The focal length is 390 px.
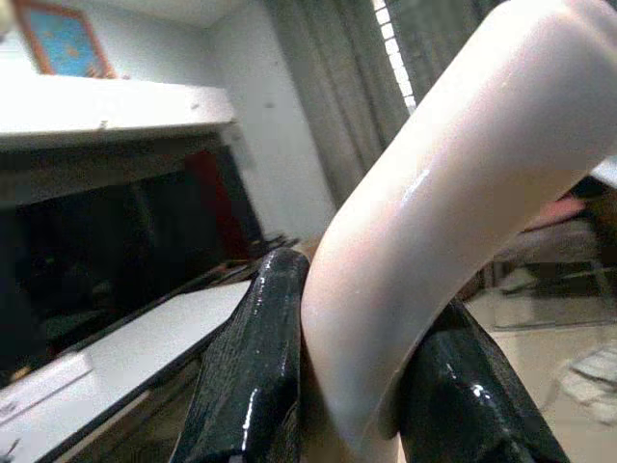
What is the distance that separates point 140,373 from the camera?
0.920m

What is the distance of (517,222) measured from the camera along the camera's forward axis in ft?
0.197

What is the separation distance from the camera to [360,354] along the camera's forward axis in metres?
0.062

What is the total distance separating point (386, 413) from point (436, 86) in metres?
0.056

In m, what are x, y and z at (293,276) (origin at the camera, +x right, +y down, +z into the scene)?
(-0.003, 0.009, 0.072)

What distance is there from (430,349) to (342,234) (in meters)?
0.023

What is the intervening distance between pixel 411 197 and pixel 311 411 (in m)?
0.039

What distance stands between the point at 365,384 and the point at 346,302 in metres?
0.014

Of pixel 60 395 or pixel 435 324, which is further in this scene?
pixel 60 395

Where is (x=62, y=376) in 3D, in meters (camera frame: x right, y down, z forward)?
(-0.631, 0.386, 1.001)

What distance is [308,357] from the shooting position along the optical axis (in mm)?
65

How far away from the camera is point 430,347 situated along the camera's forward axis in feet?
0.204

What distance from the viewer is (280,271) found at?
72mm

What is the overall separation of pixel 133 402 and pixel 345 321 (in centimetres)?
91.9

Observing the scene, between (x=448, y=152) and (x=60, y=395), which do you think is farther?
(x=60, y=395)

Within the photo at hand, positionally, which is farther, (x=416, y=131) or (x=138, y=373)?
(x=138, y=373)

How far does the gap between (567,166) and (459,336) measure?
0.031 metres

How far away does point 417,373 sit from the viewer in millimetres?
64

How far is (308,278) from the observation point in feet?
0.229

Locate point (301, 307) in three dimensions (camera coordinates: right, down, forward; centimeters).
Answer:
(-0.1, 1.4, 6.8)

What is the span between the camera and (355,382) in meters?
0.063
